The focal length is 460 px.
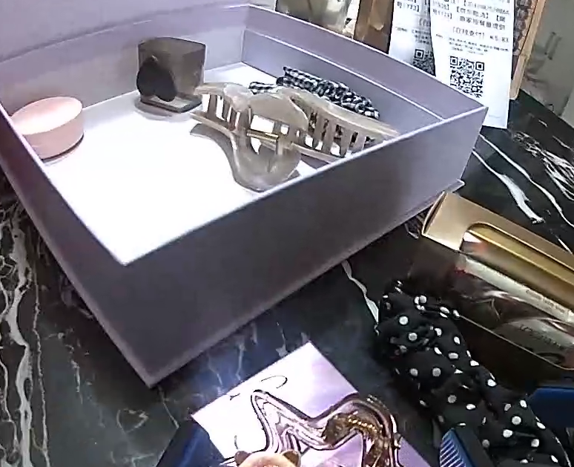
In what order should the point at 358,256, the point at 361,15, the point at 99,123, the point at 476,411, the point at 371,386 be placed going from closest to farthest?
1. the point at 476,411
2. the point at 371,386
3. the point at 358,256
4. the point at 99,123
5. the point at 361,15

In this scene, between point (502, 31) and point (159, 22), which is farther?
point (502, 31)

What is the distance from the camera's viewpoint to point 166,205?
0.731ft

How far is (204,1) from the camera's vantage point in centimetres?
32.0

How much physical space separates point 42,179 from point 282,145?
0.12 m

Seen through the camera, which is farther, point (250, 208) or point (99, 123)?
point (99, 123)

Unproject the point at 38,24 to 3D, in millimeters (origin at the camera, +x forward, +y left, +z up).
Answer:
(243, 160, 142)

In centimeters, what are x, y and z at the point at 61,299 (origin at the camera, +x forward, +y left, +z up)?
(17.6, 9.7, -2.5)

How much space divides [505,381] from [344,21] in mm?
402

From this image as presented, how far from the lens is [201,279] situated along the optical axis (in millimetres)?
143

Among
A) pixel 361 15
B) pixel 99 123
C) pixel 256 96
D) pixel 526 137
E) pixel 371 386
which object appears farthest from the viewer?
pixel 361 15

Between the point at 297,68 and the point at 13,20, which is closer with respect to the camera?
the point at 13,20

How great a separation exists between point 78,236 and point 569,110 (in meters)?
1.96

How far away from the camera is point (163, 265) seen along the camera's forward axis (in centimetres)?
12.7

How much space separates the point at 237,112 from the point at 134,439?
16.9cm

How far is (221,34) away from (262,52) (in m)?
0.04

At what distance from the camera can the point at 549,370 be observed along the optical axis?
0.16m

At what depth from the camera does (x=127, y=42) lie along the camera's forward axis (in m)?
0.29

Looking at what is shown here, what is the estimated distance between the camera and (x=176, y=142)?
267mm

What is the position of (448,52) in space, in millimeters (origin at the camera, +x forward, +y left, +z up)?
(332, -125, 151)

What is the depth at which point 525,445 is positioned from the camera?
120 millimetres

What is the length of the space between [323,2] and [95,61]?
0.896 ft

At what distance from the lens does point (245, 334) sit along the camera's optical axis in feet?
0.57
